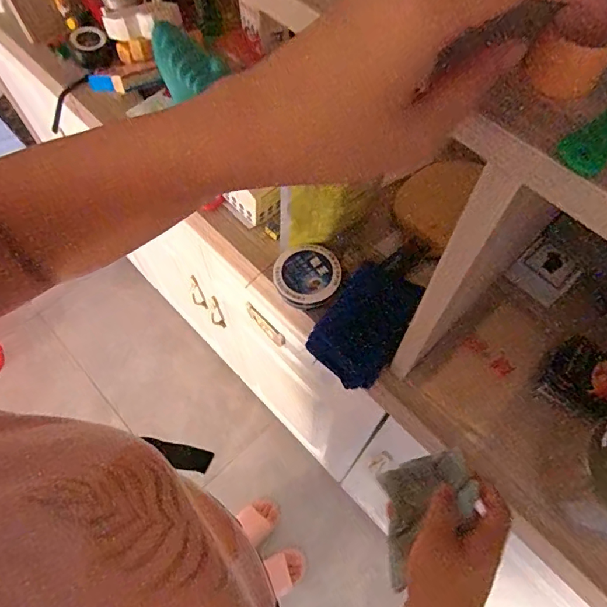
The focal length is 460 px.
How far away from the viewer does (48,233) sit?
260mm

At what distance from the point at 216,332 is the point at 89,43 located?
0.711 metres

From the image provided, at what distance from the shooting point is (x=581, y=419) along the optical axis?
0.451 meters

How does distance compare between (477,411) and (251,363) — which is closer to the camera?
(477,411)

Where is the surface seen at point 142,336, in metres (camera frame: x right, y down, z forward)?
(-0.545, 0.111, 1.570)

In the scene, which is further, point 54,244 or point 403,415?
point 403,415

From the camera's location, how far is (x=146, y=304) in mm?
1575

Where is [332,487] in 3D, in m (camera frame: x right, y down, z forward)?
(0.084, 0.523, 1.320)

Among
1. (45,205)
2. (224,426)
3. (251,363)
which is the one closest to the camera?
(45,205)

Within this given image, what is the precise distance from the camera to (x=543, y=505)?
43.5 cm

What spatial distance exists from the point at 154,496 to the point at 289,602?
1165mm

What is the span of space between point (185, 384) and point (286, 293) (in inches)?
43.75

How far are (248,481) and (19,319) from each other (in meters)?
0.939

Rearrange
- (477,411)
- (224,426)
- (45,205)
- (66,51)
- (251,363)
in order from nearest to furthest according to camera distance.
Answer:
1. (45,205)
2. (477,411)
3. (66,51)
4. (251,363)
5. (224,426)

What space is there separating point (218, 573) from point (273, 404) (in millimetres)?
984

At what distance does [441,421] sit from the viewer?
0.473 metres

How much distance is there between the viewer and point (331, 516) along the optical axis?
50.76 inches

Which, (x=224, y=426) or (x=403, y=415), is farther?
(x=224, y=426)

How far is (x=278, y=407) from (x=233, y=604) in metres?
0.981

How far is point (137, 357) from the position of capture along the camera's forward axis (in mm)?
1556

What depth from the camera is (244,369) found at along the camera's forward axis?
3.975 ft

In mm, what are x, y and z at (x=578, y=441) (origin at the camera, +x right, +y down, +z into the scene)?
(261, 131, 442)

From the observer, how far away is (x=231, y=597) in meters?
0.234
